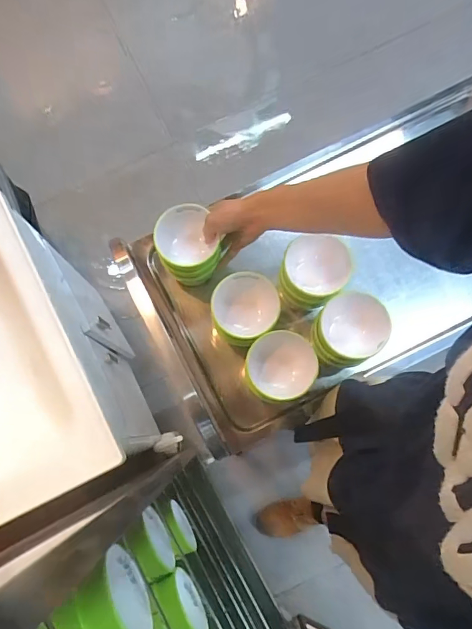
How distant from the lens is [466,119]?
1.233ft

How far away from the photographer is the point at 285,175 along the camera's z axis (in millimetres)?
935

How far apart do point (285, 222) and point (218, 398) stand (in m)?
0.345

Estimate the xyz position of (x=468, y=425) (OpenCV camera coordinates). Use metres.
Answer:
(0.162, 0.079, 0.321)

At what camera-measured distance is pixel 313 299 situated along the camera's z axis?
2.515ft

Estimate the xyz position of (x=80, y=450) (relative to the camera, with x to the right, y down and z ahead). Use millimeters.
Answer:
(-284, 249, 784)

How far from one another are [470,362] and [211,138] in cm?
184.4

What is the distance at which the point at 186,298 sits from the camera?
88.3 cm

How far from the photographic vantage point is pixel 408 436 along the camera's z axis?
0.479 meters

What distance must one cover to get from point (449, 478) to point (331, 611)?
132.6 cm

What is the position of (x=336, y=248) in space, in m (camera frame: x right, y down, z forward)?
(0.165, -0.107, 0.775)

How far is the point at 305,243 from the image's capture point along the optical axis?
771 mm

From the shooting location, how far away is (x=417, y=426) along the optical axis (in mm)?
474

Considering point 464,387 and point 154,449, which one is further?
point 154,449

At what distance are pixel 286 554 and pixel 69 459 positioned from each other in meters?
0.986

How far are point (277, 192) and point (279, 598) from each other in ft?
4.363

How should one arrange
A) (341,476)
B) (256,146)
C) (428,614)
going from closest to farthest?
(428,614) < (341,476) < (256,146)

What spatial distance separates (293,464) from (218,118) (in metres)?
1.395

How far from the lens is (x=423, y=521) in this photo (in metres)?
0.415

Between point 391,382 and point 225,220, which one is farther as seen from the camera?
point 225,220

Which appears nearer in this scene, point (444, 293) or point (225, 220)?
point (225, 220)

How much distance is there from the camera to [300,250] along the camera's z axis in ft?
2.548

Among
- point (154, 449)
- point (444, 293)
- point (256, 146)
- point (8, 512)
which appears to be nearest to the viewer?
point (8, 512)
